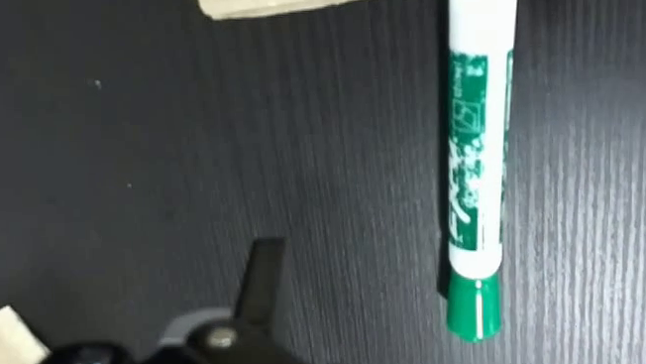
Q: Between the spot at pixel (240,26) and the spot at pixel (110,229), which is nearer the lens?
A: spot at pixel (240,26)
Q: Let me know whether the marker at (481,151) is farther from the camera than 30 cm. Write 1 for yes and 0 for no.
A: 0
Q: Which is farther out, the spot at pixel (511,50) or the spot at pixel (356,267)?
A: spot at pixel (356,267)
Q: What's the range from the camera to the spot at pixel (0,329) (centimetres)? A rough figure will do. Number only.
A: 28
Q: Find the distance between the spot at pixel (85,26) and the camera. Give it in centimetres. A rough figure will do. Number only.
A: 22
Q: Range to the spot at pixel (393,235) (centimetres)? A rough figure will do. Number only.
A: 24
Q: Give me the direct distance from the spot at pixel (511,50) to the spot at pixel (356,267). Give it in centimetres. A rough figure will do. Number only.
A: 9
